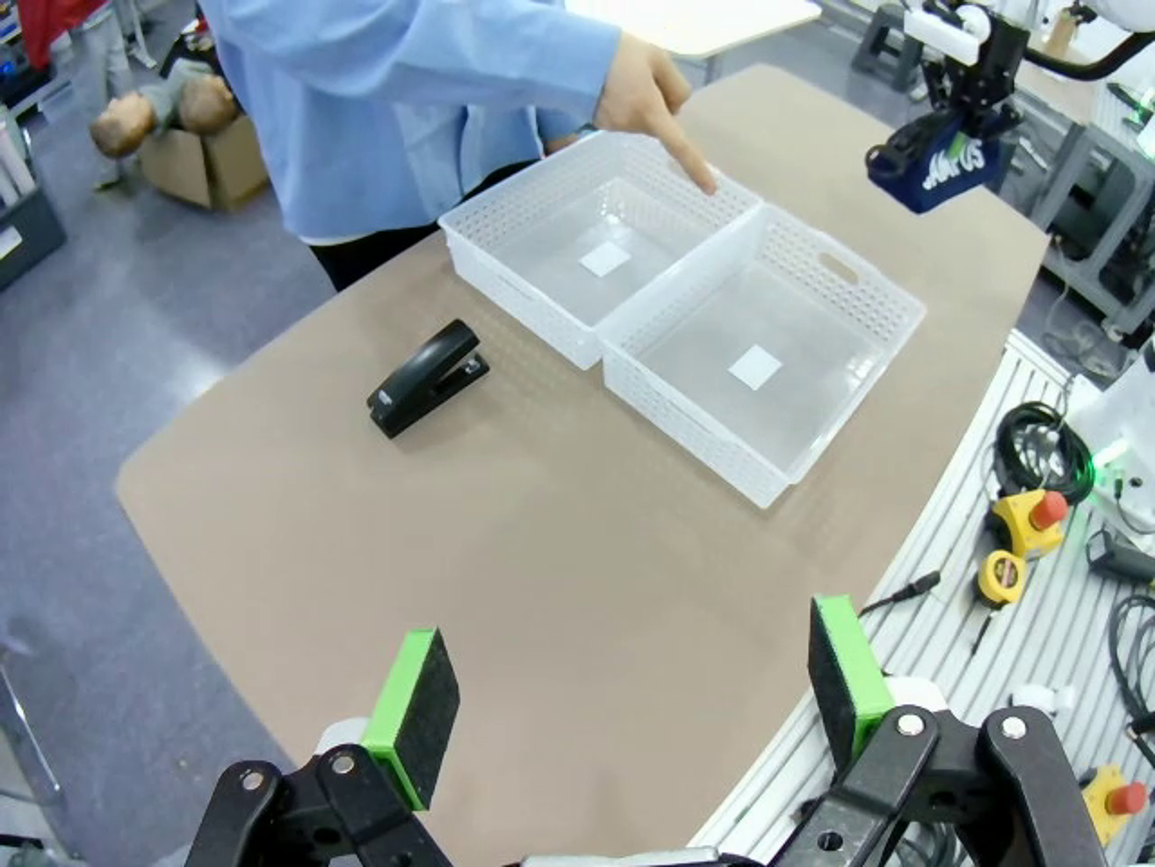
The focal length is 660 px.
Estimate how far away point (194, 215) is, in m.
2.08
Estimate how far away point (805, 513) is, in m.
0.57
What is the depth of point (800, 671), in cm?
49.1
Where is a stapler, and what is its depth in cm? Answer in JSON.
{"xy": [428, 376], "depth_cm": 56.1}
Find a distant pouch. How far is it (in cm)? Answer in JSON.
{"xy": [935, 156], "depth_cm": 54.8}
